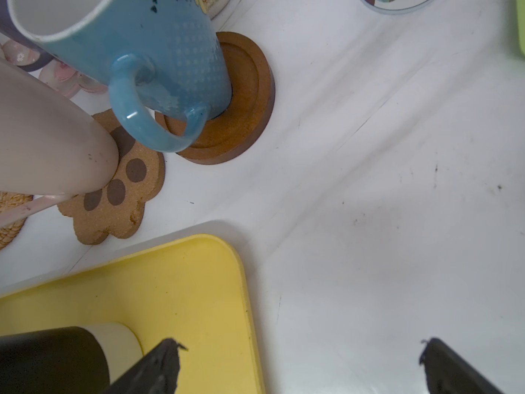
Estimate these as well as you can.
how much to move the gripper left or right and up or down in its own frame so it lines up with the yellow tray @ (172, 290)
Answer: left by 3.8 inches, then down by 2.1 inches
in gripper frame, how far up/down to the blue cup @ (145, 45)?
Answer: up by 3.9 inches
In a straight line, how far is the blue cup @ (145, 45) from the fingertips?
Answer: 5.9 inches
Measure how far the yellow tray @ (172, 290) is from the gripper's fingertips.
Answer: 5.6 inches
